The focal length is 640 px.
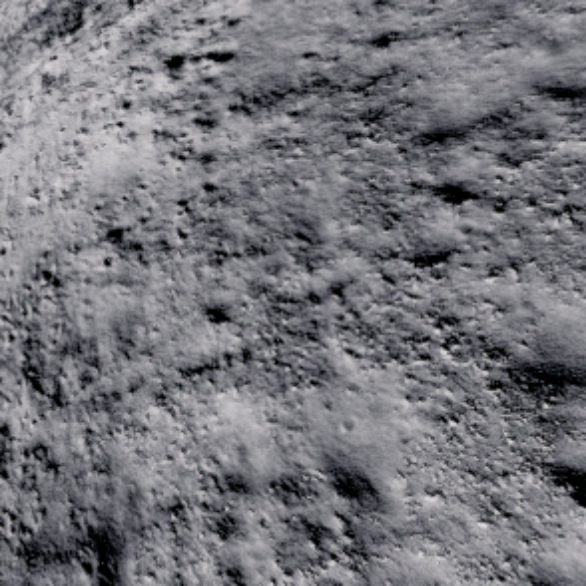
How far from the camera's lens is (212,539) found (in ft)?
28.2

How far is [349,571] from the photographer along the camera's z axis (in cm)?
742

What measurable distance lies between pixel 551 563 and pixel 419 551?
1238 mm

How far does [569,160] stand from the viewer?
849 centimetres

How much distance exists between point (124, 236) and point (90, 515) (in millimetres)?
6078

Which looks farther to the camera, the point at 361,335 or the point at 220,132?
the point at 220,132

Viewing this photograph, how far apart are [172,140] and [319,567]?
33.2 ft

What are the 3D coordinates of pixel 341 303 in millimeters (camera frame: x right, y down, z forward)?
(614, 130, 9321)

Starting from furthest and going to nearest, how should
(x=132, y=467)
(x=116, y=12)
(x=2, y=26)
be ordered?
1. (x=2, y=26)
2. (x=116, y=12)
3. (x=132, y=467)

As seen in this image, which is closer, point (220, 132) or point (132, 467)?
point (132, 467)

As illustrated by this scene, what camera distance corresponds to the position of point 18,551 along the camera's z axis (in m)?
10.6

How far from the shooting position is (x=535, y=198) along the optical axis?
8.49 m

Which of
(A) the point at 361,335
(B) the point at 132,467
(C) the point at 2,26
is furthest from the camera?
(C) the point at 2,26

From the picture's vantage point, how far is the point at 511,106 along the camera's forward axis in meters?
9.40

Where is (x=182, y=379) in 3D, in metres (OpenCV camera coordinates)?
(-1.87, 1.41, 10.41)

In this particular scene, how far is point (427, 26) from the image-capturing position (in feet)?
37.0

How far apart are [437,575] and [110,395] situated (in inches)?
254

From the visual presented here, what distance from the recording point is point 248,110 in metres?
13.2

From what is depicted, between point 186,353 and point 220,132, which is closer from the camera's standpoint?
point 186,353

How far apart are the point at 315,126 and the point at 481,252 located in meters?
4.44

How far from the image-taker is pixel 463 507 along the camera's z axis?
7.14 metres

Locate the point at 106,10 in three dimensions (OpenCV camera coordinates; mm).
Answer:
(-7201, -10882, 23072)

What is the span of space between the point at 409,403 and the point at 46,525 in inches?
260
